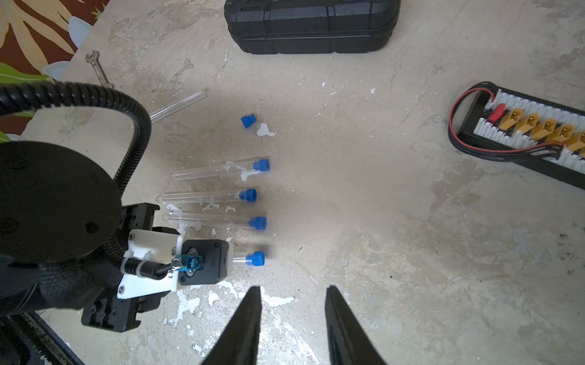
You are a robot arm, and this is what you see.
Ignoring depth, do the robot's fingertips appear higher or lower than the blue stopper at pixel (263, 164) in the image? Lower
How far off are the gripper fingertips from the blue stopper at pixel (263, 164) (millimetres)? Roughly 205 mm
